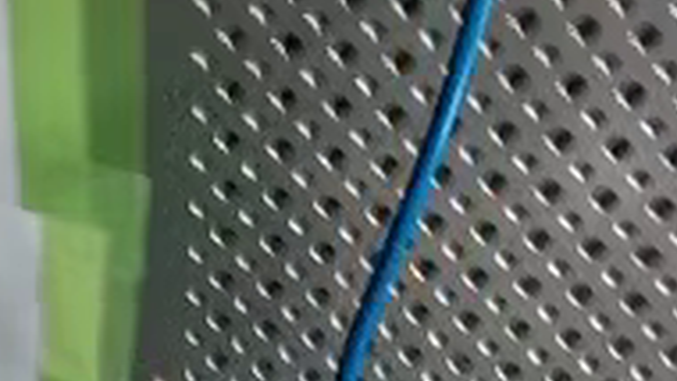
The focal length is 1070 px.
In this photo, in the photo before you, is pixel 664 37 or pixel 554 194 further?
pixel 554 194

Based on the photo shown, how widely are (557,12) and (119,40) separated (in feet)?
0.51

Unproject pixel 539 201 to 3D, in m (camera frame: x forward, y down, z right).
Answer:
(0.391, 0.004, 0.073)

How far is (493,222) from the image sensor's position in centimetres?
39.8

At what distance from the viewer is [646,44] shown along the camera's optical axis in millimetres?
364

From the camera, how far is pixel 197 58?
0.40 meters

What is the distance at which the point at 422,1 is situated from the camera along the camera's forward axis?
37.1 centimetres

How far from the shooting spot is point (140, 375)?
17.95 inches

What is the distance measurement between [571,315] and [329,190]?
104 mm

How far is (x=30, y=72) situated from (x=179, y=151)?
2.42 inches

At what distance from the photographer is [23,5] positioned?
398 mm

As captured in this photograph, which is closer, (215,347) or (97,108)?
(97,108)

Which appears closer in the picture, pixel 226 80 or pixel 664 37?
pixel 664 37

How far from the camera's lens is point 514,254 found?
40.2cm

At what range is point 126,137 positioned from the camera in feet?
1.35

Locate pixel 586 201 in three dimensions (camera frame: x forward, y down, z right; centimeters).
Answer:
(38.8, 0.4, 8.9)

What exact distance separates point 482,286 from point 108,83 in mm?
160

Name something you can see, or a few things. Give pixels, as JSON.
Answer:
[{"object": "blue cable", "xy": [422, 186]}]
